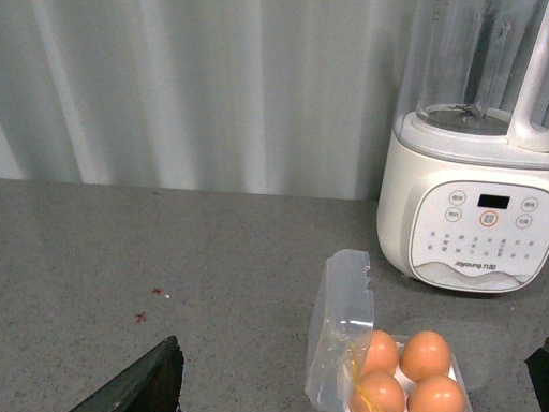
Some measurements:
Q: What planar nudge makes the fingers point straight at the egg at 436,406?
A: 7.8 cm to the right / 17.7 cm down
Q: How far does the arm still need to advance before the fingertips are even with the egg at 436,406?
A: ~14.0 cm
